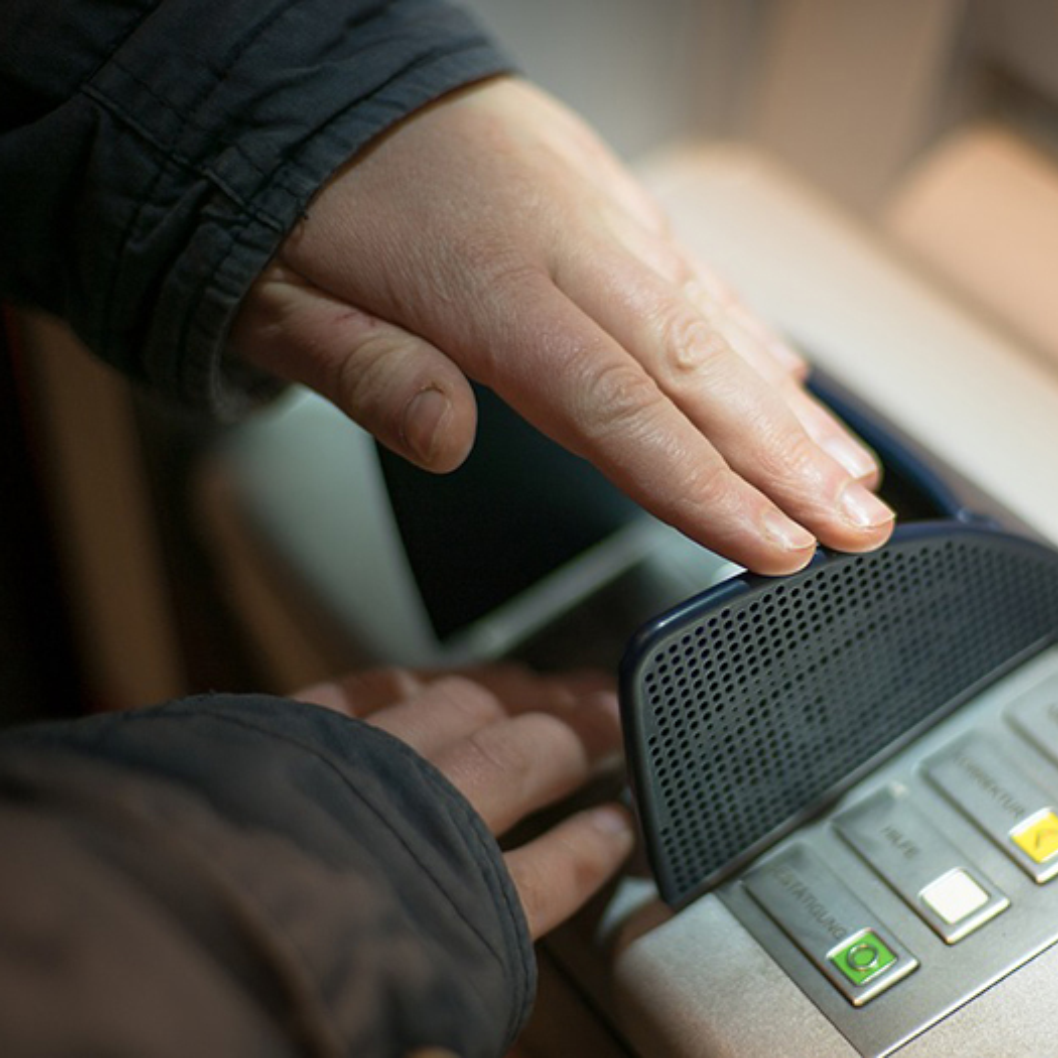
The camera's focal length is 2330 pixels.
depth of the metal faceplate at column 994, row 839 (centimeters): 49
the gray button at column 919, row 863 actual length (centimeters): 4
